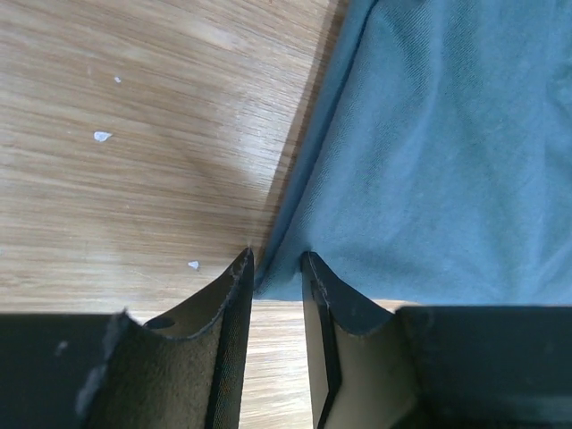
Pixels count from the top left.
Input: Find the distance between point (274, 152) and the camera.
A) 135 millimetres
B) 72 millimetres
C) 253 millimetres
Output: A
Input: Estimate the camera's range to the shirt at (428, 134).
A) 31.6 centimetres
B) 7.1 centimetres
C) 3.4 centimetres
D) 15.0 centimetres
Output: D
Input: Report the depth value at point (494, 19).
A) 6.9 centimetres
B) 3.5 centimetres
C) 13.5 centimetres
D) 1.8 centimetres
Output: C
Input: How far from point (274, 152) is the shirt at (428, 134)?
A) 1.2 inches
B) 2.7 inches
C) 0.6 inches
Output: B
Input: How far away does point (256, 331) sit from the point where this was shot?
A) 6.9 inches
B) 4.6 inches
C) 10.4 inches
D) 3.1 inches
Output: A
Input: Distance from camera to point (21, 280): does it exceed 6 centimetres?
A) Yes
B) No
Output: A
